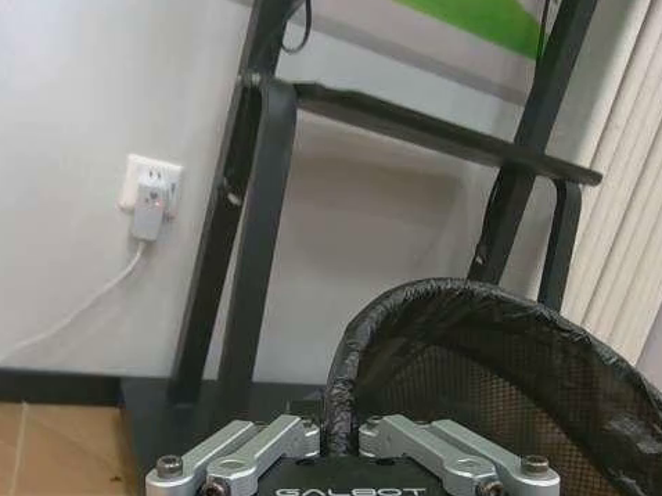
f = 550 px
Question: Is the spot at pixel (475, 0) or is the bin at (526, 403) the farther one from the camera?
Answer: The spot at pixel (475, 0)

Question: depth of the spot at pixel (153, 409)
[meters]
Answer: 0.785 m

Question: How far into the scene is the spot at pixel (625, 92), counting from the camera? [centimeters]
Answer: 100.4 cm

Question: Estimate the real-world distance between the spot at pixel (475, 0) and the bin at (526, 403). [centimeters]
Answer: 88.6 cm

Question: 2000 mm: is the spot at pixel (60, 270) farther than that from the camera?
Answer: No

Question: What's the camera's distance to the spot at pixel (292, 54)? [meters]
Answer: 0.891 m

